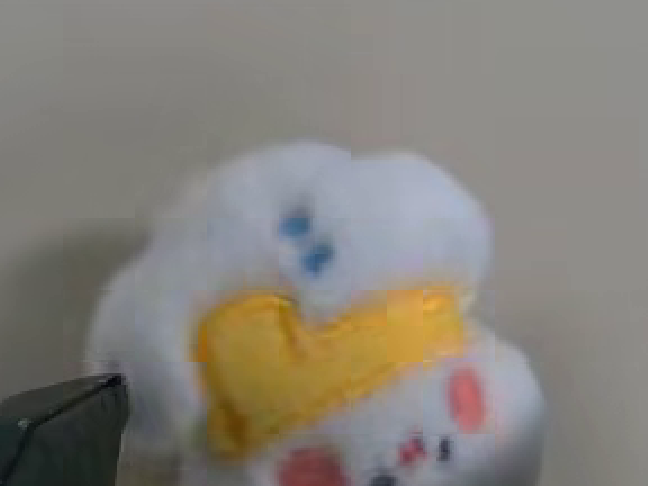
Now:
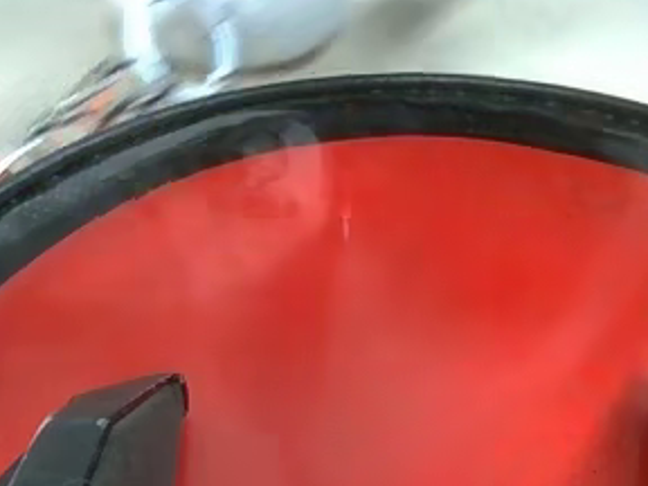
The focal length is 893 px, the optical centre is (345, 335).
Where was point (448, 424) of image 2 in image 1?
out of view
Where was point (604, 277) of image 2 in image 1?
out of view
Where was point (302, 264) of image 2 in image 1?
out of view
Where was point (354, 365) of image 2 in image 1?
out of view
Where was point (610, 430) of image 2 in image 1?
out of view
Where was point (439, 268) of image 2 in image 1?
out of view
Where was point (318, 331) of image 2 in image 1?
out of view
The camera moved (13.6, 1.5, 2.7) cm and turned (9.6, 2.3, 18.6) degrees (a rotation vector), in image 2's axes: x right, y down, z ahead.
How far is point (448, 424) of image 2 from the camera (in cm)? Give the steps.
Same point in image 1: out of view, so can't triangulate
Depth by eye ≈ 10.9 cm
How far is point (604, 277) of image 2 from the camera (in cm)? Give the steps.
Same point in image 1: out of view, so can't triangulate
Depth by eye ≈ 12.4 cm
